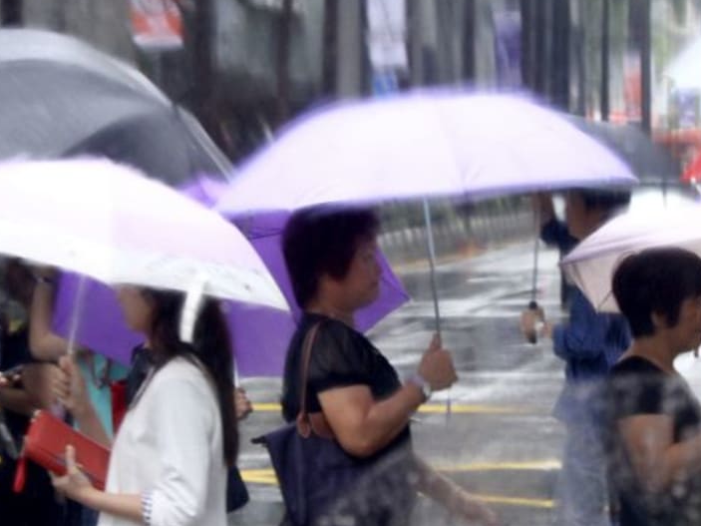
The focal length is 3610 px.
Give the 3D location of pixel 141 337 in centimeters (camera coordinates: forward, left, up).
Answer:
(981, 57, -20)

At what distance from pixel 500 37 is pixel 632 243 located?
924 inches

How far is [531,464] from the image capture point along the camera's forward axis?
19389mm

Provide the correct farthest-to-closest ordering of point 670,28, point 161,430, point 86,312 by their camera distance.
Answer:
point 670,28
point 86,312
point 161,430

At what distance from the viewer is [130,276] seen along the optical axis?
7518mm

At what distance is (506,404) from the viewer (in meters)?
24.6

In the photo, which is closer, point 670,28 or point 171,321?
point 171,321

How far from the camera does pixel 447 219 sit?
37.8 m

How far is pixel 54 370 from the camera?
9292 mm

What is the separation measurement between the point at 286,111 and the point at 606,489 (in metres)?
35.5

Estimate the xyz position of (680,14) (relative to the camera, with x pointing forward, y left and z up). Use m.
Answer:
(16.54, -1.51, 1.14)

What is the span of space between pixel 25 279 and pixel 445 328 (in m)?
24.3

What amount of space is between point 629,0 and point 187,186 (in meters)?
12.4

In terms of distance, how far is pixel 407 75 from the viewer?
138 feet

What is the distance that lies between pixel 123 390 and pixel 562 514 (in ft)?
5.52

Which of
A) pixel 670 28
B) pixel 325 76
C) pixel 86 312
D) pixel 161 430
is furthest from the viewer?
pixel 325 76

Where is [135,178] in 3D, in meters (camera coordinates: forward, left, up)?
(8.22, 0.49, 0.19)

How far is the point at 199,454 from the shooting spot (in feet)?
24.7

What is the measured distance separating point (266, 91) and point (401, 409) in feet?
122

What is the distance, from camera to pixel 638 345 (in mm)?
7892

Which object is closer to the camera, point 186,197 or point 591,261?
point 186,197

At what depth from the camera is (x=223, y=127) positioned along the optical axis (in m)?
40.9

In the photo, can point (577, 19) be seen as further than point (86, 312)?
Yes
